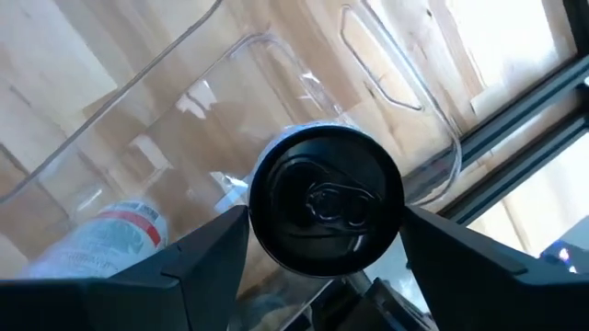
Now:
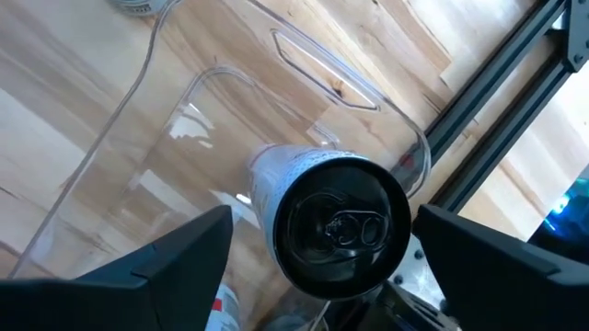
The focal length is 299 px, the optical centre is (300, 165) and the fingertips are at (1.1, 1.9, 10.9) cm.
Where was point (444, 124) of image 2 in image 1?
[465, 147]
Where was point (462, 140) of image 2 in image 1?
[475, 167]
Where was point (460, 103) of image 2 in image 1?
[483, 131]
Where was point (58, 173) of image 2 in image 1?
[82, 96]
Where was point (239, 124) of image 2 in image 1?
[272, 95]
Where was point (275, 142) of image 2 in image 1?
[301, 122]
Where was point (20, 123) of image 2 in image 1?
[62, 39]
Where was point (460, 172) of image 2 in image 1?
[466, 197]
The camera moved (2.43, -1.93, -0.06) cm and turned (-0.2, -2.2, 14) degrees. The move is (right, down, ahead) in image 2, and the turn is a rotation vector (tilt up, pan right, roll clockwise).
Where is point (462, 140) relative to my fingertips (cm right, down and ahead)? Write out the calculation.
Match in image 1: (475, 167)
Lens distortion: small
With the camera's turn undone = (475, 167) rotated by (0.2, 2.2, -14) degrees = (486, 121)
Parallax in x = 486 − 462 = 24 px
Pixels from centre = 486 − 300 = 186 px
Depth = (focal length × move right − pixels from centre × move ahead) / parallax = (299 × 2.43 − 186 × (-0.06)) / 24 = (726.57 − (-11.16)) / 24 = 737.73 / 24 = 30.7 cm
Right of the camera ≈ 16.7 cm
Down from the camera ≈ -2.7 cm
Offset = (right, down, depth) − fingertips = (16.7, -2.7, 30.7) − (1.1, 1.9, 10.9) = (15.6, -4.6, 19.8) cm
Between the fingers? no
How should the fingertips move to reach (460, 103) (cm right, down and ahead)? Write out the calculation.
Match in image 1: (483, 131)
Lens distortion: small
With the camera's turn undone = (483, 131) rotated by (0.2, 2.2, -14) degrees = (485, 83)
Parallax in x = 485 − 460 = 25 px
Pixels from centre = 485 − 300 = 185 px
Depth = (focal length × move right − pixels from centre × move ahead) / parallax = (299 × 2.43 − 185 × (-0.06)) / 25 = (726.57 − (-11.1)) / 25 = 737.67 / 25 = 29.5 cm
Right of the camera = (x − centre x) × depth / focal length = (460 − 300) × 29.5 / 299 = 15.8 cm
Down from the camera = (y − centre y) × depth / focal length = (103 − 165) × 29.5 / 299 = -6.1 cm
Offset = (right, down, depth) − fingertips = (15.8, -6.1, 29.5) − (1.1, 1.9, 10.9) = (14.7, -8.0, 18.6) cm
Between the fingers? no
